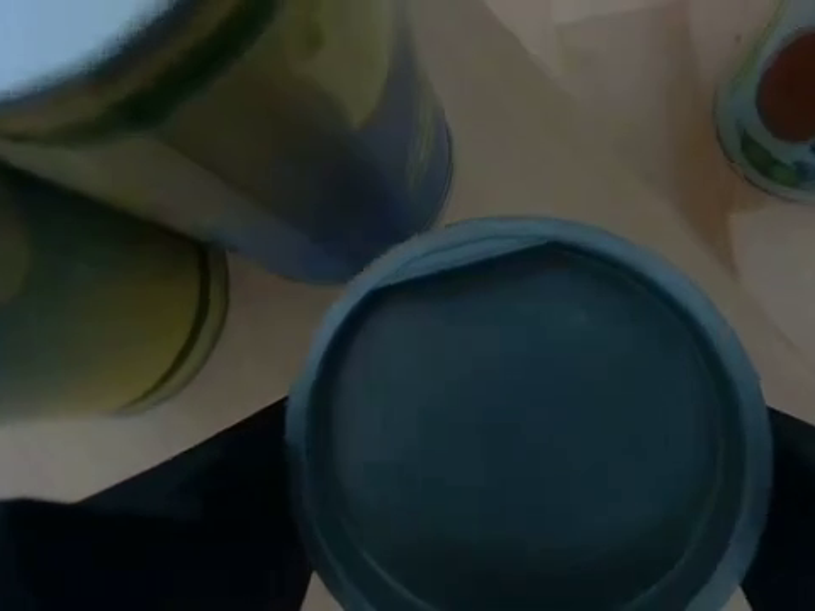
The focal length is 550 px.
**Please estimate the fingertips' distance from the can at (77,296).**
8.7 cm

